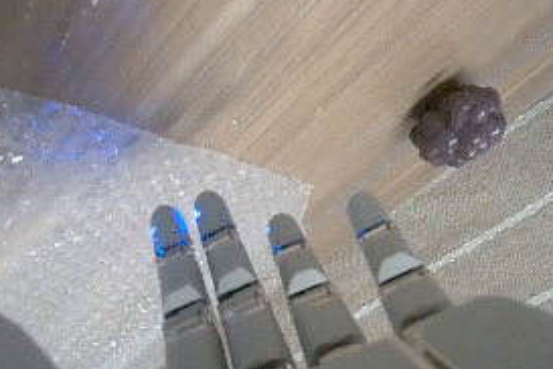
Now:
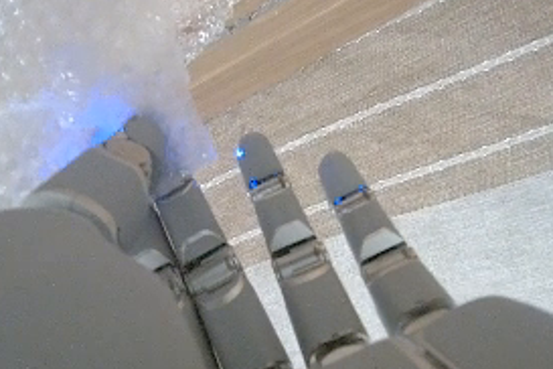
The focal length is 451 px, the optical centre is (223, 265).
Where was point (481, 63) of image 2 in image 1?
[524, 208]
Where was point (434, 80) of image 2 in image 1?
[481, 232]
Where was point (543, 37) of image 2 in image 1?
out of view
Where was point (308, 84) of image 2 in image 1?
[356, 260]
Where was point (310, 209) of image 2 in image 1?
out of view
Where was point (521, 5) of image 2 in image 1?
[546, 150]
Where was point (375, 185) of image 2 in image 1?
hidden
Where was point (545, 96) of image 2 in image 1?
out of view
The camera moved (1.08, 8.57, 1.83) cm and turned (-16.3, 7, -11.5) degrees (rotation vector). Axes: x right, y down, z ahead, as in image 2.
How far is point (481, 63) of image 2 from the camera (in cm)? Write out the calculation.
In image 1: (524, 208)
Lens distortion: small, but non-square pixels can throw off triangulation
Depth: about 65.4 cm
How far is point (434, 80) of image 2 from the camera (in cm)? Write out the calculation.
In image 1: (481, 232)
Lens distortion: small, but non-square pixels can throw off triangulation
Depth: about 67.9 cm
